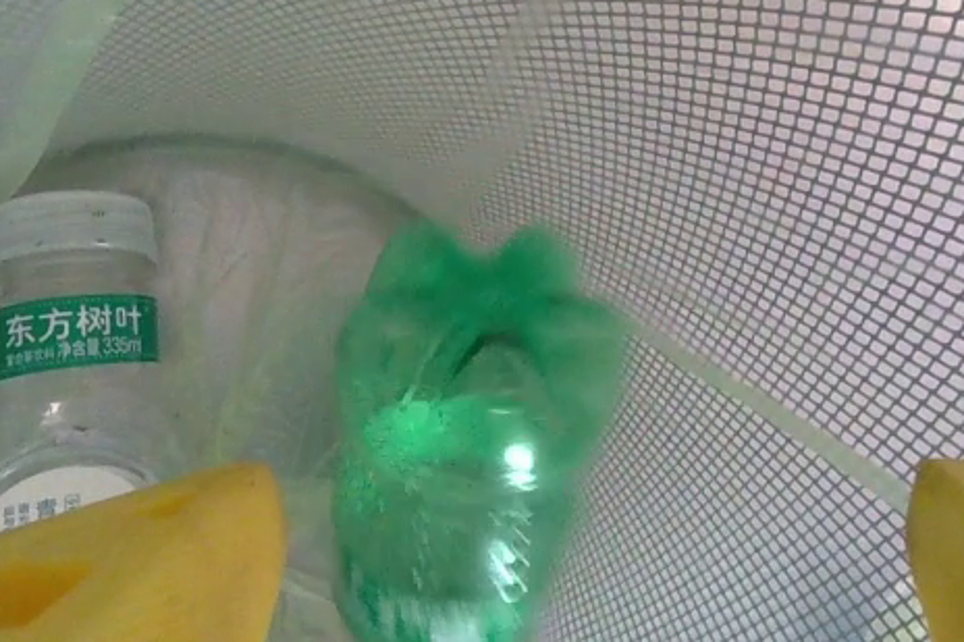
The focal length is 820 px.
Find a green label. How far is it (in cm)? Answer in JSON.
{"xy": [77, 331], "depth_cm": 21.2}
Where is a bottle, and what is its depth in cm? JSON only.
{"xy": [69, 431], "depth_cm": 19.8}
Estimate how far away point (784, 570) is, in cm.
18.8
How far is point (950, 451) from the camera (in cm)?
16.5
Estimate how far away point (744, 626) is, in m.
0.192
